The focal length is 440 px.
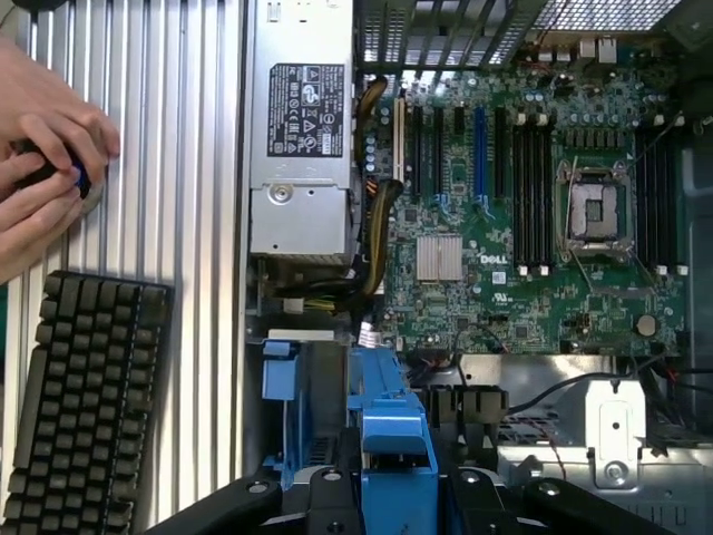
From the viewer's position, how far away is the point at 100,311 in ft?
1.376

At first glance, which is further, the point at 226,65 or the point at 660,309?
the point at 226,65

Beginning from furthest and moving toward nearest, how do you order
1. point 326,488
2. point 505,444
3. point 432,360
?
1. point 432,360
2. point 505,444
3. point 326,488

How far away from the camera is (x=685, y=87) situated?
0.425 metres

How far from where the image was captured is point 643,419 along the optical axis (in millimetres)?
341

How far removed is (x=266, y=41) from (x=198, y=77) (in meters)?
0.208

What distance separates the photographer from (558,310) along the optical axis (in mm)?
426

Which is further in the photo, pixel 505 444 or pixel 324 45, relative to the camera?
pixel 505 444

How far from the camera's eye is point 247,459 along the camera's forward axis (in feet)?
0.950

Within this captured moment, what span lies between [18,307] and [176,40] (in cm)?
32.5

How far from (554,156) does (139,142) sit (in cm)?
42.6

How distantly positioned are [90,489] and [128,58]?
436mm

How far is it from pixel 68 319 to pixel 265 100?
30.1 centimetres

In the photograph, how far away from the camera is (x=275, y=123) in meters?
0.288

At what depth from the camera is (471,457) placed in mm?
342

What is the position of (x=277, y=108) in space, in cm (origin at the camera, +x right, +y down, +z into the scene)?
(-5.1, -10.8, 28.9)

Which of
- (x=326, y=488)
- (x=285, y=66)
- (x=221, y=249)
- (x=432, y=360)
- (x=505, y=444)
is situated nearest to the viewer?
(x=326, y=488)

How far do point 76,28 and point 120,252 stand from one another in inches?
9.71

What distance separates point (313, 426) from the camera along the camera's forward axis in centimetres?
34.4

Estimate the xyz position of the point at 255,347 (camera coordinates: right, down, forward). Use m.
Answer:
(-0.067, 0.050, 0.294)

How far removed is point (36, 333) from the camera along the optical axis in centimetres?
41.6

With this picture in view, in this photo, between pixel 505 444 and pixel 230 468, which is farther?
pixel 230 468

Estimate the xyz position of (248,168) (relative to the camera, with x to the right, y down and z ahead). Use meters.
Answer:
(-0.070, -0.068, 0.286)
